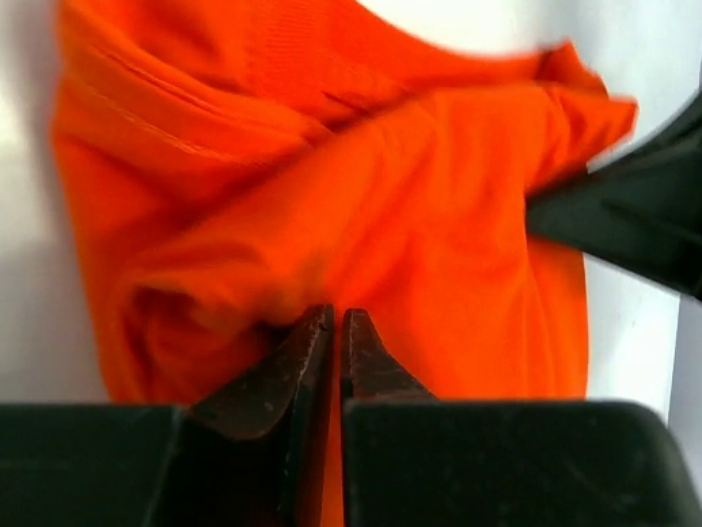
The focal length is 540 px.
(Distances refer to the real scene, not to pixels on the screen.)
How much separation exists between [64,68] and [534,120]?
0.570 ft

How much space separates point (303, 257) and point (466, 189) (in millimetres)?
87

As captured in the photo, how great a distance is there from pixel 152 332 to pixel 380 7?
4.97 inches

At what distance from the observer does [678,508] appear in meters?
0.03

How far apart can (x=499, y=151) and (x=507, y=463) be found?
0.620ft

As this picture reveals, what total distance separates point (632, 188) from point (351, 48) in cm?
13.7

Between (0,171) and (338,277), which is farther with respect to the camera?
(338,277)

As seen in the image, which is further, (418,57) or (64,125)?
(418,57)

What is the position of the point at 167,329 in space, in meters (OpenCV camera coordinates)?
(-0.042, 0.015, 0.123)

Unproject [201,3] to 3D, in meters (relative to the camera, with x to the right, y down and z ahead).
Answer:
(-0.035, -0.062, 0.126)

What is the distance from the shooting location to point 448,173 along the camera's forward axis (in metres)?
0.19

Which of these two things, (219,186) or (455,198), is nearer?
(219,186)

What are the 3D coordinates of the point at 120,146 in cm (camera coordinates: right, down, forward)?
(-5.1, -2.6, 11.9)

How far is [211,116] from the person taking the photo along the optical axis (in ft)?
0.41

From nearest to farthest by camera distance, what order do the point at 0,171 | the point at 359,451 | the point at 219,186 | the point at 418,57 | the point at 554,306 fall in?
the point at 359,451 → the point at 0,171 → the point at 219,186 → the point at 418,57 → the point at 554,306

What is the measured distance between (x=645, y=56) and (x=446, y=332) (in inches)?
12.41

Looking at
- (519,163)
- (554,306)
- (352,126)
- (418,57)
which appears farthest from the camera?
(554,306)

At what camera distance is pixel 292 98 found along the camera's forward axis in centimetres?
15.4

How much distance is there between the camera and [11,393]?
0.11 metres

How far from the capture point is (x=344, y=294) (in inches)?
6.45

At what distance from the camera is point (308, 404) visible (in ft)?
0.27

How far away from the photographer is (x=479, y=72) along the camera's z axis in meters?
0.22

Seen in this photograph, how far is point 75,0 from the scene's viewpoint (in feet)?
0.34
